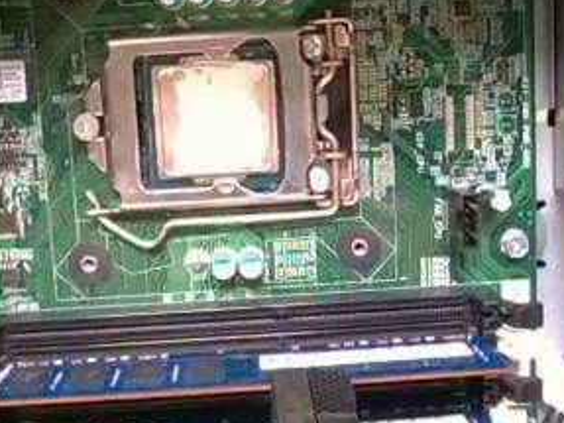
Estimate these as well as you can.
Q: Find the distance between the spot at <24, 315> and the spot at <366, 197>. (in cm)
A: approximately 10.1 cm
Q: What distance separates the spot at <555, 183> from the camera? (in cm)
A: approximately 22.6 cm
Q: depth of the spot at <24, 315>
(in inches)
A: approximately 8.4 in
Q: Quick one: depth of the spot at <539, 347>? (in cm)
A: approximately 20.9 cm
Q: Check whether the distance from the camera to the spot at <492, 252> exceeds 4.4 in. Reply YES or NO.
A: YES
